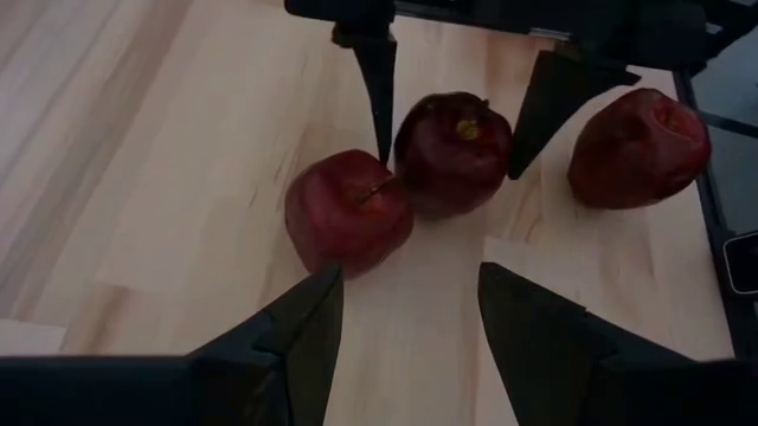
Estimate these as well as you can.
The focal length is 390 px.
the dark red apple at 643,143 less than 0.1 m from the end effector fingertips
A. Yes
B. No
B
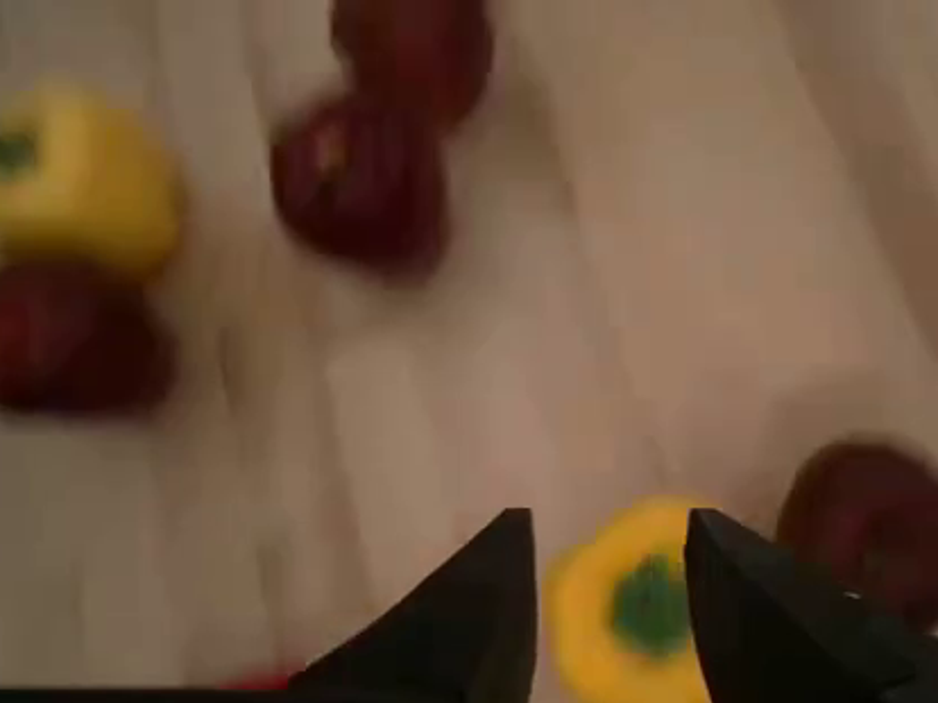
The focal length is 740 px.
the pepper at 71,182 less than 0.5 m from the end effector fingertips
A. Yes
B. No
A
